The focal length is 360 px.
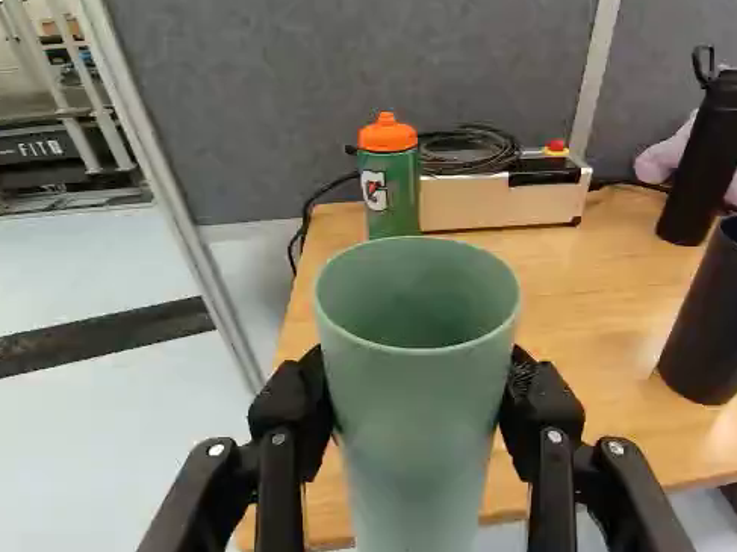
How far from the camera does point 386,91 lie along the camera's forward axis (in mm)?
692

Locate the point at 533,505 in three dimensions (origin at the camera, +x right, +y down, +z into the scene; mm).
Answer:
(46, 65, 95)

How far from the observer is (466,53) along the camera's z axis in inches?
25.60

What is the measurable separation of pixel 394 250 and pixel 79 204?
3.304 meters

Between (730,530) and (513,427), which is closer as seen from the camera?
(513,427)

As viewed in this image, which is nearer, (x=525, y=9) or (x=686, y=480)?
(x=686, y=480)

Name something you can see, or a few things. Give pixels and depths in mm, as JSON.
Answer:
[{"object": "green cup", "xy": [418, 416], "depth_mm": 112}, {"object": "table", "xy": [587, 316], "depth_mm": 423}]

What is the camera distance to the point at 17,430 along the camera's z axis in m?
1.265

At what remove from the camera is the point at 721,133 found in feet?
1.409

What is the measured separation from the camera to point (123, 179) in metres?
2.664

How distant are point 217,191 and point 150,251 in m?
1.599

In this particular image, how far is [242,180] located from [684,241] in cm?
82.1

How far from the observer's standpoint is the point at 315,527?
0.928ft

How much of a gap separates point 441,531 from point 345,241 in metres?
0.528

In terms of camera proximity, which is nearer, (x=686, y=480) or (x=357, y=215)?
(x=686, y=480)

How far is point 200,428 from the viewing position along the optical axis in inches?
46.57

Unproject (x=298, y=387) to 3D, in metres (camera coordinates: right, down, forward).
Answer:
(-0.026, 0.043, 0.143)

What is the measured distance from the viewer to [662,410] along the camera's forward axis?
313 mm
